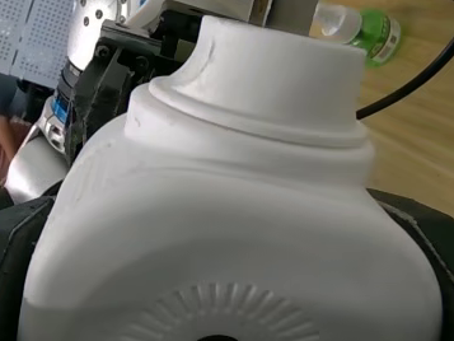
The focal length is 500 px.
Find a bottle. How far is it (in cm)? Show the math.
Location: (228, 307)
Opposite edges: (40, 239), (411, 239)
Apparent span = 411 - 40 = 371 px
Actual span ~ 5.0 cm
Depth = focal length * actual span / apparent span = 500 * 5.0 / 371 = 6.7 cm
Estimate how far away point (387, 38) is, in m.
0.406
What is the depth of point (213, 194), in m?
0.062
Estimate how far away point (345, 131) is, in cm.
6.9
